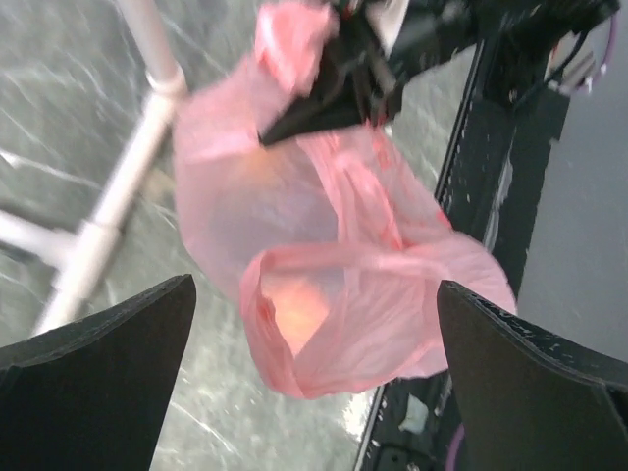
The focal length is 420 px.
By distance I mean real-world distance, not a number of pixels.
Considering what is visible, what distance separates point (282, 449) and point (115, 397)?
0.36 m

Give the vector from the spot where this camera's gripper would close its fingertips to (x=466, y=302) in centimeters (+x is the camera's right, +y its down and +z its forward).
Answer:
(4.2, 0.0, -3.4)

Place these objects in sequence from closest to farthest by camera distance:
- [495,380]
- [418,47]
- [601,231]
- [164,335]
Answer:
[495,380] < [164,335] < [418,47] < [601,231]

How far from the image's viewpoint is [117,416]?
9.8cm

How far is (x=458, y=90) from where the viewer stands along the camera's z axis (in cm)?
50.3

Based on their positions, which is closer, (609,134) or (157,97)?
(157,97)

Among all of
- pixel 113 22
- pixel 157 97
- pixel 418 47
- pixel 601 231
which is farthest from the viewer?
pixel 601 231

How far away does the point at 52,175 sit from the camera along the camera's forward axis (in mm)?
424

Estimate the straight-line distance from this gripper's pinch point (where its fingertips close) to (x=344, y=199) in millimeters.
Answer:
175

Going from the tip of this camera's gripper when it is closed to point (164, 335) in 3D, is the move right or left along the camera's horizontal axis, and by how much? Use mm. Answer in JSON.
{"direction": "left", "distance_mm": 44}

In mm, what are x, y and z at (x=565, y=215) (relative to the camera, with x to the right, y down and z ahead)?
(303, -24, 494)

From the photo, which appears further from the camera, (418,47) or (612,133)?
(612,133)

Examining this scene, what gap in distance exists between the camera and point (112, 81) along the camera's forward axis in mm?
447

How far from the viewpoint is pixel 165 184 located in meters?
0.44

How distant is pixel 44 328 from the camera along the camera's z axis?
0.38 metres

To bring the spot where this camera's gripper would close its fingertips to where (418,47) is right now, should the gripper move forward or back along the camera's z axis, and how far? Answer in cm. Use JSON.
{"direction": "forward", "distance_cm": 9.7}

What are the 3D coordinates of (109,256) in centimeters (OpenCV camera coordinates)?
(-19.2, 2.0, 40.5)

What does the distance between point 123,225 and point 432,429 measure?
0.38 meters

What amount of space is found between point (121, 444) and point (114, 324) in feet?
0.09

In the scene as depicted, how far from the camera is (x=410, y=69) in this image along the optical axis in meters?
0.25

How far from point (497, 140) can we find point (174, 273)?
39.4cm

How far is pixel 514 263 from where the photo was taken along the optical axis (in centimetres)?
47.4

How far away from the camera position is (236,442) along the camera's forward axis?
1.341 feet

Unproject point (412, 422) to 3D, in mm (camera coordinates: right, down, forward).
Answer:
(102, 193, 430)

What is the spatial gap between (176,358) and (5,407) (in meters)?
0.07

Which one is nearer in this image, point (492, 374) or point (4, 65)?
point (492, 374)

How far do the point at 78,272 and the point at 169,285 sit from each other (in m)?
0.30
